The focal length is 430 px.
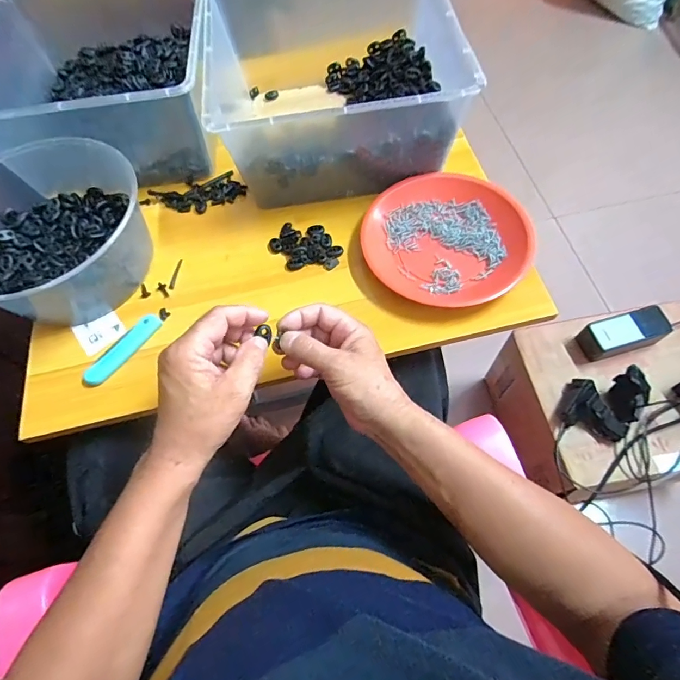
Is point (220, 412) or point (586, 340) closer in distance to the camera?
point (220, 412)

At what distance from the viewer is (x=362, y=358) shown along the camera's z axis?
1.204 ft

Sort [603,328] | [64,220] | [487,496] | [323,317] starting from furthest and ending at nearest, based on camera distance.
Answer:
[603,328], [64,220], [323,317], [487,496]

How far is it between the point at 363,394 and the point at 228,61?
0.54 m

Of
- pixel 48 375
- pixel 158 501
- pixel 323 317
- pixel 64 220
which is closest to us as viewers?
pixel 158 501

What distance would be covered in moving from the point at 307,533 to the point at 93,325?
0.35 meters

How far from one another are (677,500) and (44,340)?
1116mm

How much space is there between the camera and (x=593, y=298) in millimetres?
1071

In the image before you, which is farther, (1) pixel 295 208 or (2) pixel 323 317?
(1) pixel 295 208

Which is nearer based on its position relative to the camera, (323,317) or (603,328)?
(323,317)

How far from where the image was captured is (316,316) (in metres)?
0.40

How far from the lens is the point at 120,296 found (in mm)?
520

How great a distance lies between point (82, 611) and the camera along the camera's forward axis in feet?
0.90

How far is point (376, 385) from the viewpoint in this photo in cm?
35.8

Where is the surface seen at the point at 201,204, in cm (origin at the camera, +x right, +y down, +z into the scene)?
(-18.9, -18.4, 58.9)

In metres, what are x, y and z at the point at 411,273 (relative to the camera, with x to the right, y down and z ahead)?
(0.085, -0.079, 0.513)

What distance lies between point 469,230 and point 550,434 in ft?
1.23

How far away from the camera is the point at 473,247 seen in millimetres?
518

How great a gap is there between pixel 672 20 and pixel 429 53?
5.405 feet

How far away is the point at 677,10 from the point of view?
5.035 feet

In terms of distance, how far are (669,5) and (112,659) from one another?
229.8 centimetres

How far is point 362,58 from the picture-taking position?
66.5cm

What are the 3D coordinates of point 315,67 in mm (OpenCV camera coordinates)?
(-38, -428, 677)
